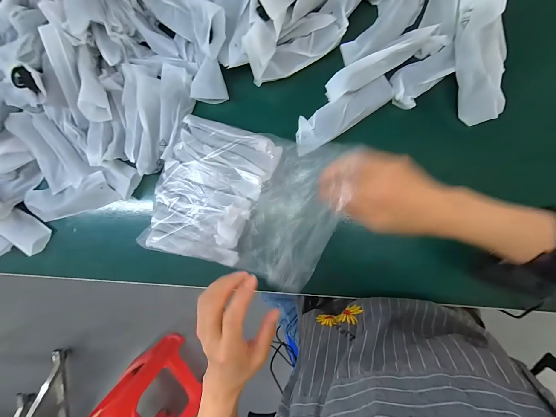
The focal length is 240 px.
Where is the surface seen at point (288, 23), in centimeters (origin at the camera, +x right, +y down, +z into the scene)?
(1.4, -25.1, 32.8)

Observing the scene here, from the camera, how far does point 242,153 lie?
0.359 meters

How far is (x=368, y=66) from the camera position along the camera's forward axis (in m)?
0.335

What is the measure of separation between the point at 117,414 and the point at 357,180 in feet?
4.004

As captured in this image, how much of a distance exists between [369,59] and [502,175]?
452 millimetres

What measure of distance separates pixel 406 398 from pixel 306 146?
1.003ft

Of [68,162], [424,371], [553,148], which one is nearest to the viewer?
[424,371]

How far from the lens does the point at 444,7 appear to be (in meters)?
0.321

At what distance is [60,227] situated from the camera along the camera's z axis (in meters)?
0.451

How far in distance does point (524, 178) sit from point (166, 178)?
0.708 m

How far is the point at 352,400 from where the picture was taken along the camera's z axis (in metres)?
0.203

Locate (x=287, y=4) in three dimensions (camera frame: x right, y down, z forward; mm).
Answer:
(12, -258, 306)

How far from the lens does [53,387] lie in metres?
1.268

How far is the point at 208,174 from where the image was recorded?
1.164ft

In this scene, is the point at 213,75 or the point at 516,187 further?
the point at 516,187

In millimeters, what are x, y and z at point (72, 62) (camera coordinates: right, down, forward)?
(-297, -210, 348)

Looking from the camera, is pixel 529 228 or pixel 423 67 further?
pixel 423 67

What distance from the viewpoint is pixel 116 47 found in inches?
14.36

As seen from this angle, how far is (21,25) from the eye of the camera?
342mm

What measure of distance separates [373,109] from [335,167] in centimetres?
15.4

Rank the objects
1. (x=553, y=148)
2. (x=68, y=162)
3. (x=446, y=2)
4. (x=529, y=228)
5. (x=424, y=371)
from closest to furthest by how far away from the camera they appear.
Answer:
(x=424, y=371) → (x=529, y=228) → (x=446, y=2) → (x=68, y=162) → (x=553, y=148)

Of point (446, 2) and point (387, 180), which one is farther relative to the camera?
point (446, 2)

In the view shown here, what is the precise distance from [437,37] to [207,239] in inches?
16.59
